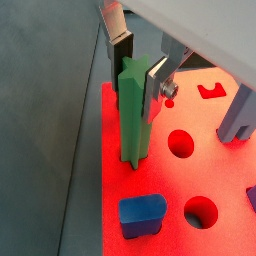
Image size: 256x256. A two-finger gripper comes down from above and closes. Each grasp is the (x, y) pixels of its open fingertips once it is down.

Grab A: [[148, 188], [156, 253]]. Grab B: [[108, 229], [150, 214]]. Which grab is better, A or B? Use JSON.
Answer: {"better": "A", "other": "finger_hits_object"}

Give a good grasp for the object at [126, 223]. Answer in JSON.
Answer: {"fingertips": [[137, 192], [144, 251]]}

